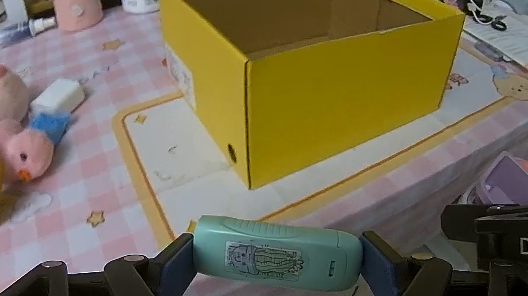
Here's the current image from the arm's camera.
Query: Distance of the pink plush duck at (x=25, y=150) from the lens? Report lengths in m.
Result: Somewhere near 0.278 metres.
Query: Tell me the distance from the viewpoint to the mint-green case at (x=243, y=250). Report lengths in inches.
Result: The camera is 5.2 inches from the mint-green case at (x=243, y=250).
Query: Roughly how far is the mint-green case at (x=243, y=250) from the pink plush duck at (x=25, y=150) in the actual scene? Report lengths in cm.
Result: The distance is about 25.9 centimetres.
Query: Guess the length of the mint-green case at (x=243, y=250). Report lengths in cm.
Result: Somewhere around 6.2 centimetres.
